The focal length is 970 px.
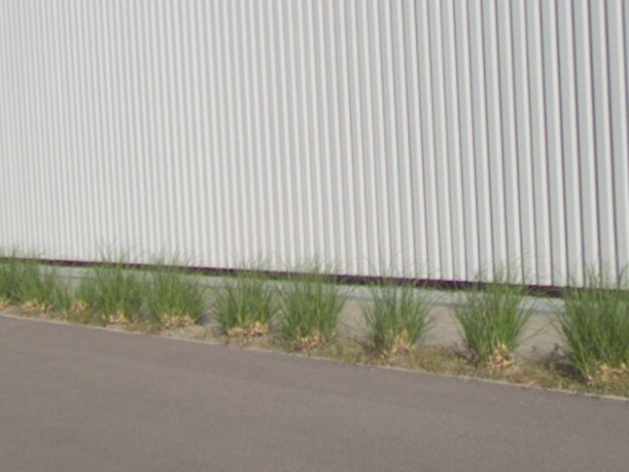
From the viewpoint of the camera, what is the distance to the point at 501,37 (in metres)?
8.74

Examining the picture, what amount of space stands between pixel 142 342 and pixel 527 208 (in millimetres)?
3553

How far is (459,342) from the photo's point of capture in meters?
7.17

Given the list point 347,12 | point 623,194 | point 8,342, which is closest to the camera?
point 623,194

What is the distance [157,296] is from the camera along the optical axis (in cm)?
849

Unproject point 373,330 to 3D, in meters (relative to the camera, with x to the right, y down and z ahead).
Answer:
(0.48, 0.74, 7.95)

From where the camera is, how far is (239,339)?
305 inches

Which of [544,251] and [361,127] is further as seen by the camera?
[361,127]

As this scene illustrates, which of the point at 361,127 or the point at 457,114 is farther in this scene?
the point at 361,127

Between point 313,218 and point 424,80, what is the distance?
2.00 m

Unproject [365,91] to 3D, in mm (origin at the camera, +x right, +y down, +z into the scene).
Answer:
(511, -1419, 9818)

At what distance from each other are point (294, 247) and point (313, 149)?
1.09 metres

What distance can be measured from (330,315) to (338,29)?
152 inches

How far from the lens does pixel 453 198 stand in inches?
363

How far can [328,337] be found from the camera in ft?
23.3

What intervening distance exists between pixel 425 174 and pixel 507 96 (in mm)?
1145

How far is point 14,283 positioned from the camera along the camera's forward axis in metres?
10.2

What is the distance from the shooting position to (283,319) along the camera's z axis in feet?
26.2

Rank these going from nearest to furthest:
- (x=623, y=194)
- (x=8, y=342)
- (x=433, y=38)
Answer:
(x=623, y=194), (x=8, y=342), (x=433, y=38)

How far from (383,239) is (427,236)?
1.81ft

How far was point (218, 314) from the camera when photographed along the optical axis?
25.6 feet

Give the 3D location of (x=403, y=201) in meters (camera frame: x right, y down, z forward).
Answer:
(0.88, -0.33, 9.60)

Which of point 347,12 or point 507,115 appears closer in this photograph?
point 507,115
